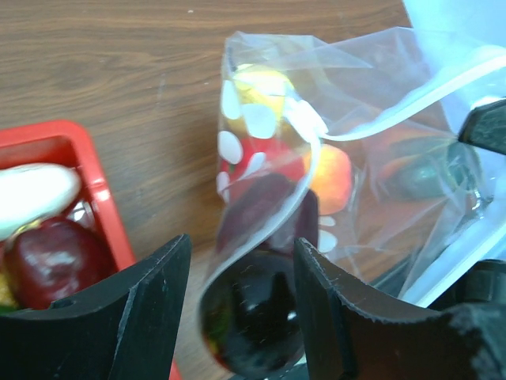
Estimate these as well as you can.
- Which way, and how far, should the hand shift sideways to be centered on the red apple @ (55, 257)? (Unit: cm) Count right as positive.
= -14.2
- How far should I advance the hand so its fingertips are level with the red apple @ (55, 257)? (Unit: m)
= 0.035
